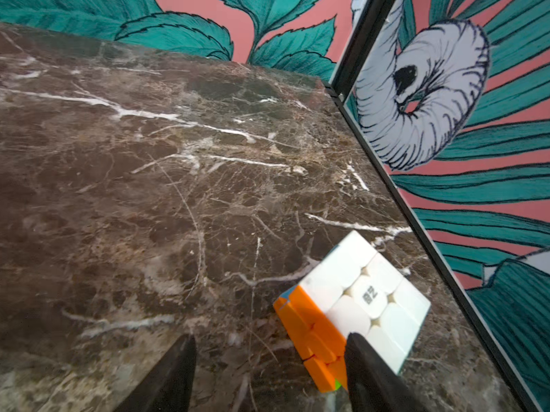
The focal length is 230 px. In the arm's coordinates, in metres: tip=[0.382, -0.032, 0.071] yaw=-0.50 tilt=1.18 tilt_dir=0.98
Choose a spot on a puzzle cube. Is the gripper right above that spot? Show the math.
Puzzle cube: pixel (355, 295)
Spot straight below the gripper: (249, 368)
Error right in the image ≈ 0.044 m
Error up in the image ≈ 0.023 m
Image right, in the arm's axes = (cos(yaw), sin(yaw)) = (cos(-0.50), sin(-0.50)) = (0.878, -0.479)
Image up, in the arm's axes = (-sin(yaw), cos(yaw)) = (0.479, 0.878)
Move = error right * image right + error up * image up = 0.044 * (0.878, -0.479) + 0.023 * (0.479, 0.878) = (0.050, -0.001) m
Goal = tip + move = (0.382, -0.032) + (0.050, -0.001) = (0.432, -0.033) m
Length of the move = sqrt(0.050^2 + (-0.001)^2) = 0.050 m
Lined up (within 0.02 m)? 0.050 >= 0.02, so no
